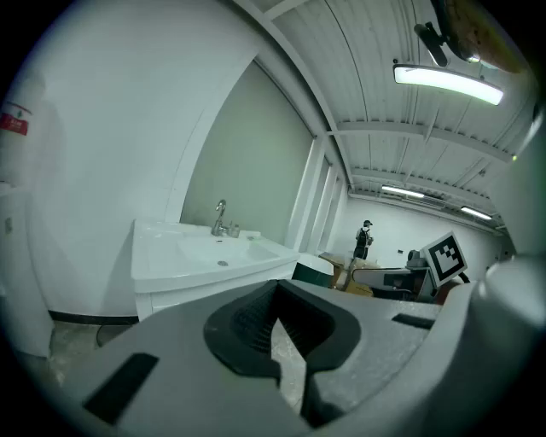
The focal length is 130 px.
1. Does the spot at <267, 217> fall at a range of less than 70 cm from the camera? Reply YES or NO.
NO
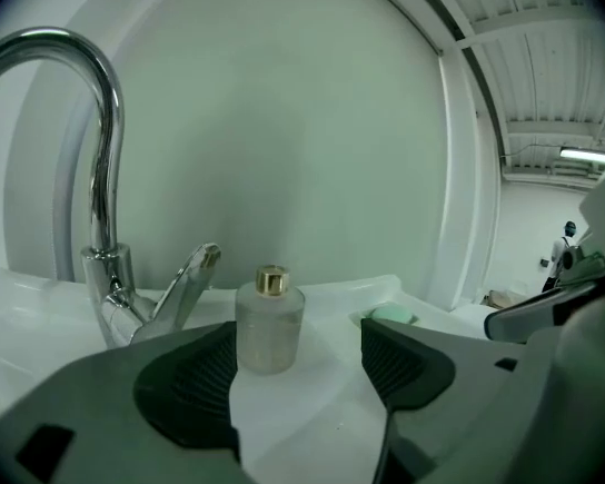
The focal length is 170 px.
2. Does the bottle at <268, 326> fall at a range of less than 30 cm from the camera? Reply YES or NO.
YES
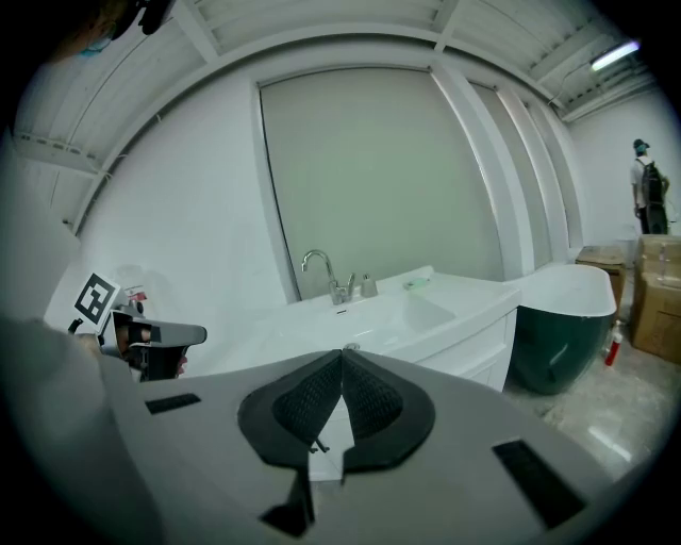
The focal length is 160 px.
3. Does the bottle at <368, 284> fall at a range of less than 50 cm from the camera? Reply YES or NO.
NO
